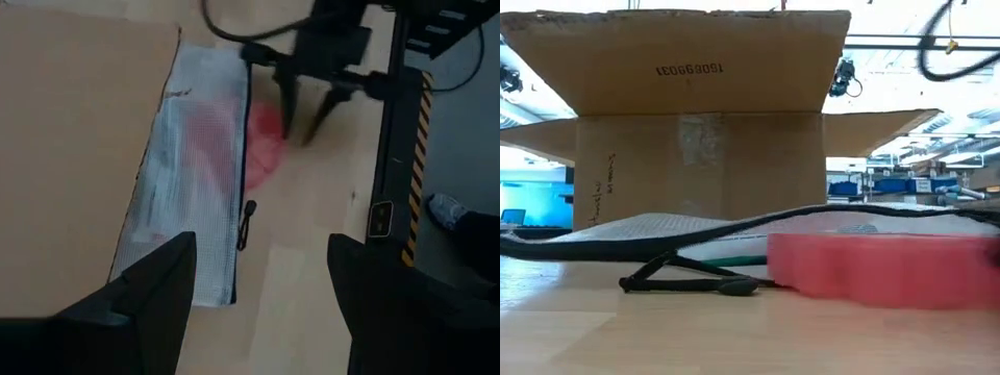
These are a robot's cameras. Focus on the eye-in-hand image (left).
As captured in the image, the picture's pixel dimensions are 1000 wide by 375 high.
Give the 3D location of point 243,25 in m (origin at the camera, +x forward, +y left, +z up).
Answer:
(0.487, 0.010, 0.234)

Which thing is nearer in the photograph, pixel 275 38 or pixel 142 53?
pixel 142 53

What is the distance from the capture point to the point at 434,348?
62mm

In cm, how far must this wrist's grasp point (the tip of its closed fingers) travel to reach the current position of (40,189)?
19.5

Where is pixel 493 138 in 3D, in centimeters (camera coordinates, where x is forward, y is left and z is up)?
(141.3, -98.8, 19.7)

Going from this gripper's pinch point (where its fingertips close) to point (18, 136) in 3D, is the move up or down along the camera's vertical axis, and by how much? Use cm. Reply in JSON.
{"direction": "up", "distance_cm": 5.8}

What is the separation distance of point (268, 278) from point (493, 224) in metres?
1.04

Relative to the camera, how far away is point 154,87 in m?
0.25

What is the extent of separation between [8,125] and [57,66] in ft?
0.19

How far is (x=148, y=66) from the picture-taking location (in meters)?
0.26

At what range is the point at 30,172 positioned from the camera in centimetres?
23.1

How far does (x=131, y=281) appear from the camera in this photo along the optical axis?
70 millimetres

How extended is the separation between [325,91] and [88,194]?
366mm

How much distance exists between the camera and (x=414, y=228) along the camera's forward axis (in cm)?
126.5

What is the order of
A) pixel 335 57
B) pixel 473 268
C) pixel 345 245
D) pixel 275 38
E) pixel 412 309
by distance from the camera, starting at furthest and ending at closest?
pixel 473 268 → pixel 275 38 → pixel 335 57 → pixel 345 245 → pixel 412 309

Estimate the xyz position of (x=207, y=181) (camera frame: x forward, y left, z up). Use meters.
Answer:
(0.426, 0.054, 0.007)

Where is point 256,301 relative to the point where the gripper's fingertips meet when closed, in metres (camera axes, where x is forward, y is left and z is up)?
(0.303, -0.003, -0.120)

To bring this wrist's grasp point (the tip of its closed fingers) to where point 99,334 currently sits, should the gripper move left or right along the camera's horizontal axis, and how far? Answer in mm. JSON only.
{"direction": "left", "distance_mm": 25}

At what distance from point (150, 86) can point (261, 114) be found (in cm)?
23.1

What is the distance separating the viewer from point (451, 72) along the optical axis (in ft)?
4.75

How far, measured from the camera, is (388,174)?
0.47 m

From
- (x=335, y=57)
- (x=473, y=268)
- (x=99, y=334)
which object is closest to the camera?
(x=99, y=334)

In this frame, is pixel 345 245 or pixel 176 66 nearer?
pixel 345 245

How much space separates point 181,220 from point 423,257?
44.79 inches

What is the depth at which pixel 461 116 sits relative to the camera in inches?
55.55

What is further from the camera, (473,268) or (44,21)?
(473,268)

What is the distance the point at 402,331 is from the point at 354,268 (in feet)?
0.07
